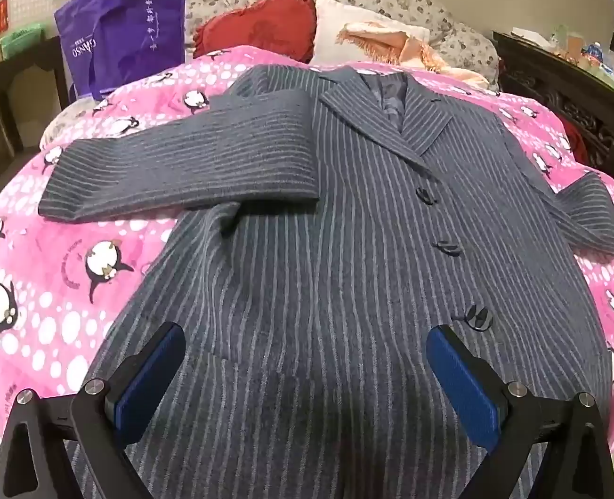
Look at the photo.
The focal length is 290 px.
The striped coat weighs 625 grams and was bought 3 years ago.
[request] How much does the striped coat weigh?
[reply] 625 grams
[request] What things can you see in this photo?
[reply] A striped coat, a patterned pink blanket, a purple bag, some cushions, dark wooden furniture and two gripper fingers with blue pads are in view.
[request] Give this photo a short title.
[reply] Pinstriped coat laid out before a gripper
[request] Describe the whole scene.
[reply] A dark grey pinstriped coat is spread out on a pink blanket with penguins and white spots. Behind it are a red cushion, a pale cushion and a purple bag, with dark wooden furniture at the sides. Two black gripper fingers with blue pads reach in from the bottom corners.
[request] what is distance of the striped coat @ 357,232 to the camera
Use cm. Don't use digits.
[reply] twenty-two centimetres
